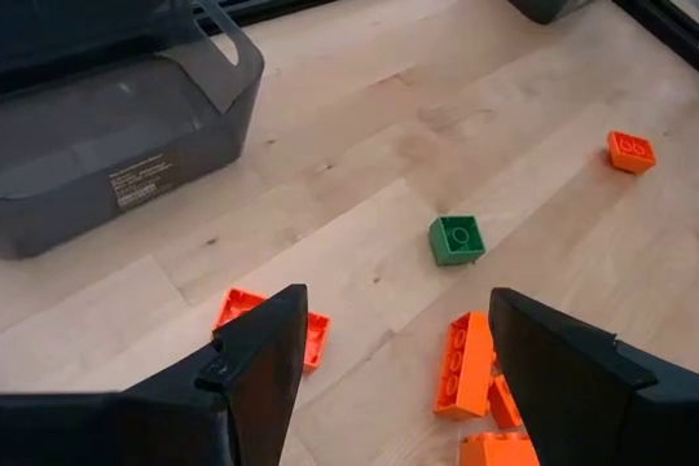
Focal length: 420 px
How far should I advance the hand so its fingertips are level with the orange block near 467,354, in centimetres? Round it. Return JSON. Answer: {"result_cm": 13}
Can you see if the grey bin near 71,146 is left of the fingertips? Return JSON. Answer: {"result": true}
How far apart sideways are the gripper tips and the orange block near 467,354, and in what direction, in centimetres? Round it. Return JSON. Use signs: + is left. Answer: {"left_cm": -6}
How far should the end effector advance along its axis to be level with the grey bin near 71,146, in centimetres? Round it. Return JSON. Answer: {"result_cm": 20}
